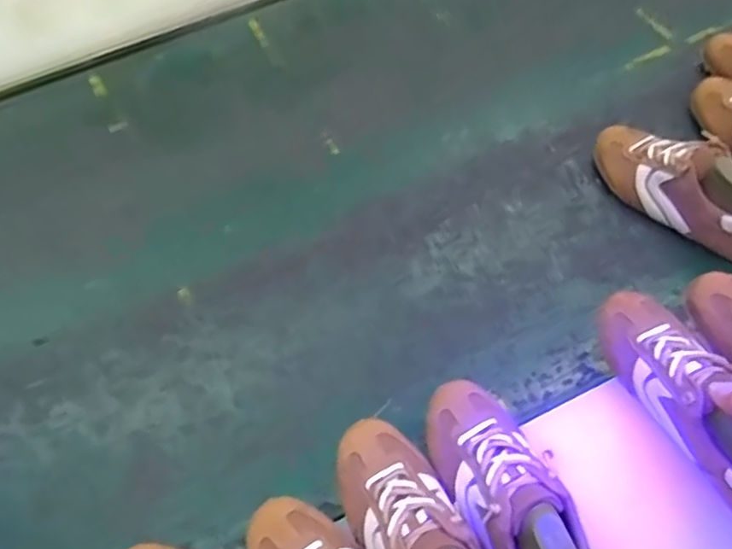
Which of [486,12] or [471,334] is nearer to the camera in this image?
[471,334]

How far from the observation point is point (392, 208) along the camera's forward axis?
2.819ft

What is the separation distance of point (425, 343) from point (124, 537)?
38.5cm

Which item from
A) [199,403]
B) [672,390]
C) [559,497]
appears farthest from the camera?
[199,403]

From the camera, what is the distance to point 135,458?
699 millimetres

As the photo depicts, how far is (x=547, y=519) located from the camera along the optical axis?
18.20 inches

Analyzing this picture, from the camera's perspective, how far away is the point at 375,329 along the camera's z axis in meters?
0.760

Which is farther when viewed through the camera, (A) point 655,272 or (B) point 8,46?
(B) point 8,46

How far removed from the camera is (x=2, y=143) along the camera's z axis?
104.8cm

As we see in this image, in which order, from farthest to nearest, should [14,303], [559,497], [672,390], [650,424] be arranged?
[14,303] → [650,424] → [672,390] → [559,497]

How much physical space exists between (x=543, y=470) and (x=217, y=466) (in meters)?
0.345

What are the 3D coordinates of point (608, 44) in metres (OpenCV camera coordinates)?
(0.389, -0.356, 1.043)

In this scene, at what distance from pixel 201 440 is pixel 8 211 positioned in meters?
0.513

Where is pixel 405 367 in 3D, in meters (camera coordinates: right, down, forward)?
(0.048, 0.111, 0.728)

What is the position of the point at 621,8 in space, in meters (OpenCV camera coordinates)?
(0.416, -0.419, 1.064)

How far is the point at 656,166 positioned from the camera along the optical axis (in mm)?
787

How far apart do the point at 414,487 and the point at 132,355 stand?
405mm

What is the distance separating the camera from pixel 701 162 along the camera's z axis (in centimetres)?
74.8

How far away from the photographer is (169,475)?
674 mm

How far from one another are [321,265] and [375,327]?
0.111 metres

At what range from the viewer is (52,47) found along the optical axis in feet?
3.717

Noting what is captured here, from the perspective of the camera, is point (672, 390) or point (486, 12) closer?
point (672, 390)

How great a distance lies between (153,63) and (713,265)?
35.18 inches
